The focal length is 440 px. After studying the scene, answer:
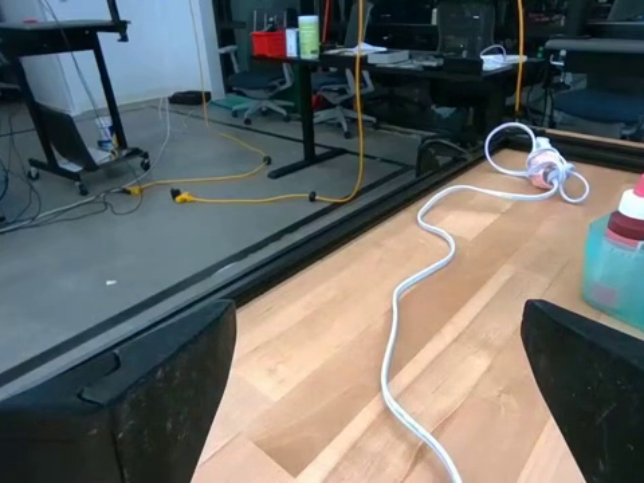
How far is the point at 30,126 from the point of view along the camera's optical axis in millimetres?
3790

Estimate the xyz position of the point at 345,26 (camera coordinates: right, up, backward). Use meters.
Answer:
(0.153, 1.374, -2.776)

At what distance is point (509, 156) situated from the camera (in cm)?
69.2

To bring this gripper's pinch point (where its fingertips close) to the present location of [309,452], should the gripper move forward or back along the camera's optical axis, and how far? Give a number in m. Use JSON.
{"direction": "forward", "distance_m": 0.147}

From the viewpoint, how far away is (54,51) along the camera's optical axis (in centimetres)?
243.8

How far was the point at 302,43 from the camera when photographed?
8.180 ft

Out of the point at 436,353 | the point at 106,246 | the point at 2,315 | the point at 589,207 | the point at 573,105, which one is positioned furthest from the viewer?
the point at 573,105

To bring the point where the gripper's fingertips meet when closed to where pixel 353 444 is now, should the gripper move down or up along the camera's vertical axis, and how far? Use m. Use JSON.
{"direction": "down", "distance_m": 0.102}

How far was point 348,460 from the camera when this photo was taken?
25.0 cm

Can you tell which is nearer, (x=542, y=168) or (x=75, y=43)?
(x=542, y=168)

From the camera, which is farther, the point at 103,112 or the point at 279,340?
the point at 103,112

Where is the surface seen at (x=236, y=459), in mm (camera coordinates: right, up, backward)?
(-50, -129, -256)

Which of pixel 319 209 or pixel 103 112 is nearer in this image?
pixel 319 209

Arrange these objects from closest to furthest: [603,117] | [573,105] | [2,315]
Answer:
1. [2,315]
2. [603,117]
3. [573,105]

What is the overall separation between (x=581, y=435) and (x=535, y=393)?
0.232 meters

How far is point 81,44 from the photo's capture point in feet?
8.123

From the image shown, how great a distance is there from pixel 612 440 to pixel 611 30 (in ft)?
4.093

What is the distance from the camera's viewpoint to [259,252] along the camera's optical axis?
2.034 metres

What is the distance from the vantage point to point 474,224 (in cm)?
50.1

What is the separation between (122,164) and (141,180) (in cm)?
42.5

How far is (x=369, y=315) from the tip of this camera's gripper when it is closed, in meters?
0.260

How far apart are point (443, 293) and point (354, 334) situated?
98 millimetres

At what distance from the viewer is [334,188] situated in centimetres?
272.4

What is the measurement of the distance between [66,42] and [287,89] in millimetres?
1822

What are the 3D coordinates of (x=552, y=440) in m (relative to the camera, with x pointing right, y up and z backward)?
(0.139, -0.120, -0.251)

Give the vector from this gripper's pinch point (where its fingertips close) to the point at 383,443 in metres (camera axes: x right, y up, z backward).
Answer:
(0.021, -0.101, -0.149)

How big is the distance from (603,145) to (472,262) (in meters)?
0.471
